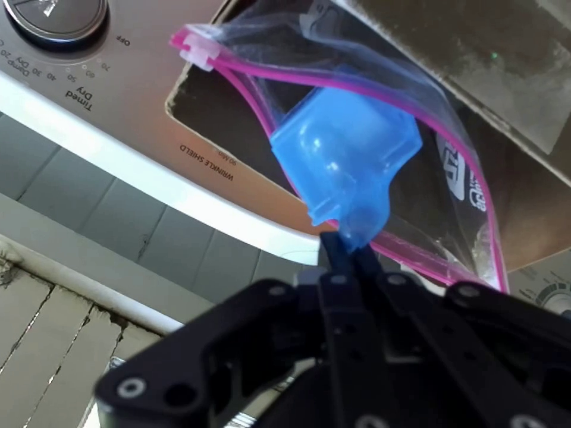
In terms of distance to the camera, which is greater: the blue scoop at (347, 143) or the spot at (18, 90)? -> The spot at (18, 90) is further away.
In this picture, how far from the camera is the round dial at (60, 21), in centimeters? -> It's 30.0 cm away.
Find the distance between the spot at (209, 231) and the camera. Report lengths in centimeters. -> Roughly 67.7 cm from the viewpoint.
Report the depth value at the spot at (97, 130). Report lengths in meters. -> Approximately 0.327 m.
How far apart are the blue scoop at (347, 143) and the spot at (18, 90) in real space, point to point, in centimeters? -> About 27.6 cm.
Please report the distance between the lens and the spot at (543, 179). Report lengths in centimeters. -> It's roughly 27.3 cm from the lens.
